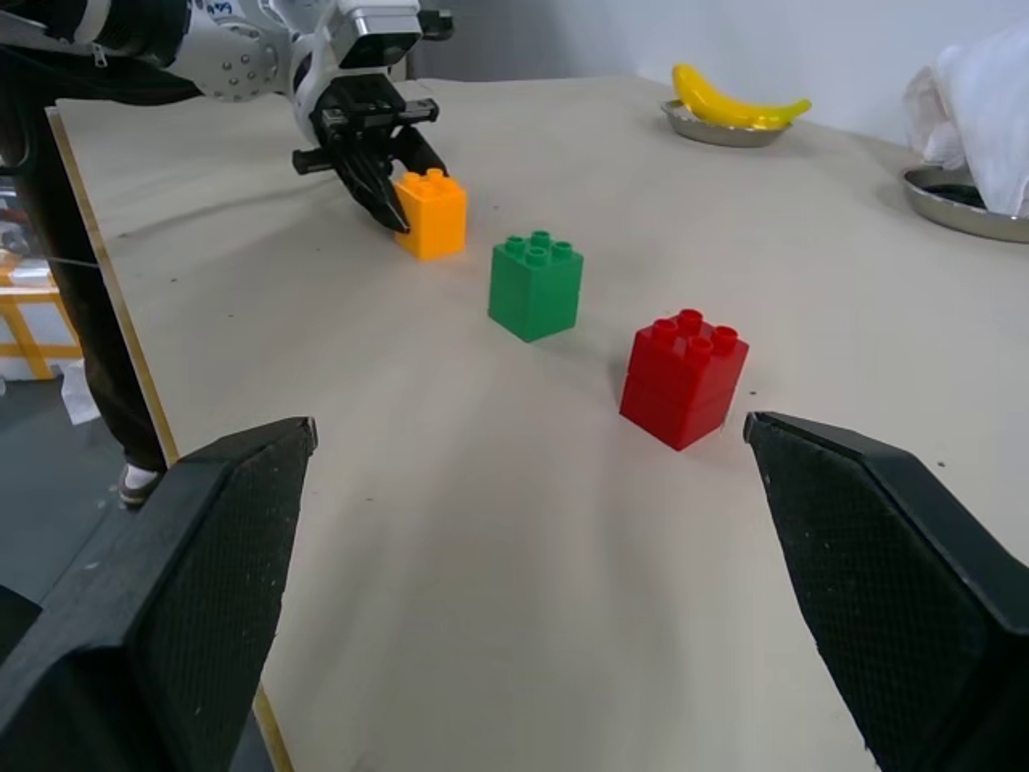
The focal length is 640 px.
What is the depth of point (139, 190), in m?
0.446
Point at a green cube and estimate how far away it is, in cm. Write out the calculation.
Pixel: (537, 269)
Opposite edges: (530, 340), (540, 233)
Apparent span = √((540 − 530)² + (340 − 233)²) = 107 px
Physical span ≈ 5.2 cm
Depth = focal length × physical span ÷ apparent span = 640 × 5.2 ÷ 107 = 31.1 cm
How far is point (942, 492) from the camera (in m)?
0.071
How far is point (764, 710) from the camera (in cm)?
16.1
